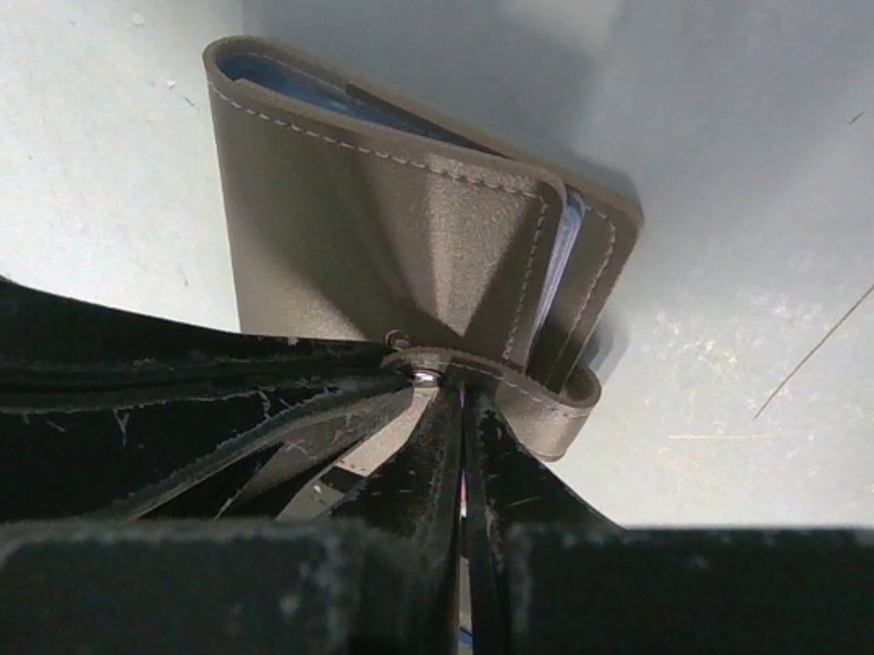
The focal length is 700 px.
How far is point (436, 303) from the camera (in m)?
0.13
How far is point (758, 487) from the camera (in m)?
0.15
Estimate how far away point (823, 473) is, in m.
0.14
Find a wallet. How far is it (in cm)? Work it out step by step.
Position in the image: (424, 241)
Edge pixels: (220, 169), (593, 326)
Apparent size = sqrt((593 - 220)^2 + (326 - 169)^2) = 405 px
Actual size: about 7.5 cm
Depth = focal length * actual size / apparent size = 700 * 7.5 / 405 = 13.0 cm
